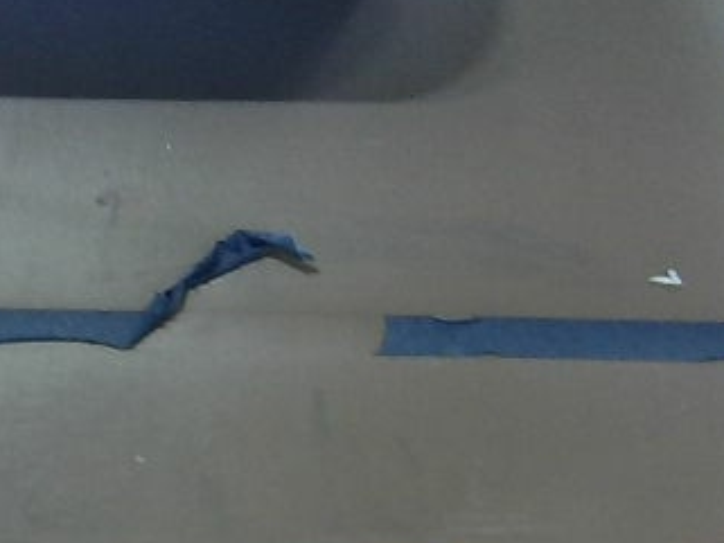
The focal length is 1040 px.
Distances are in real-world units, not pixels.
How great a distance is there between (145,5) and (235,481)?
13.3 cm

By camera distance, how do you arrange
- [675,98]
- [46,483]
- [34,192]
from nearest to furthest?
[46,483] → [34,192] → [675,98]

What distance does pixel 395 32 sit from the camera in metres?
0.283

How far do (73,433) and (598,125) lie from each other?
0.501 feet

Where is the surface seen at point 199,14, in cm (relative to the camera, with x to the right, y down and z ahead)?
(-4.4, -6.9, 28.1)

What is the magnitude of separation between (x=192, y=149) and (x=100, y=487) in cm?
8.9

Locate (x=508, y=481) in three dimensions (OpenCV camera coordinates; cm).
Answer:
(3.2, 4.7, 23.4)

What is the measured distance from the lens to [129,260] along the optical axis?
0.818ft

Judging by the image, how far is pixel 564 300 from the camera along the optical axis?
25.4 cm

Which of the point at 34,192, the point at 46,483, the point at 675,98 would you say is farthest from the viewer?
the point at 675,98

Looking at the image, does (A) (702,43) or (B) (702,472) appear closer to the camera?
(B) (702,472)

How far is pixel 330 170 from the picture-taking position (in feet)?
0.866

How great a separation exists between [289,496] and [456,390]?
4.6cm

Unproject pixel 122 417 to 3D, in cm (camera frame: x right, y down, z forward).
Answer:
(-5.4, 3.3, 23.3)

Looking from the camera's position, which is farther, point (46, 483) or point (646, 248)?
point (646, 248)

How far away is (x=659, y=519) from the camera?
23.4cm

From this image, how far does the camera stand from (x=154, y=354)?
0.787 feet

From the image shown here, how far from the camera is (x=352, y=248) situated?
0.837ft

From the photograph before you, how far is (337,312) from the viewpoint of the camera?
0.248 m

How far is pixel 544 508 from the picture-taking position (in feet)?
0.762

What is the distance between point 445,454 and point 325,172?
0.252 feet

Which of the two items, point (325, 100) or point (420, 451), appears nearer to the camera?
point (420, 451)

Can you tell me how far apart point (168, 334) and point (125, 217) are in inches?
1.30
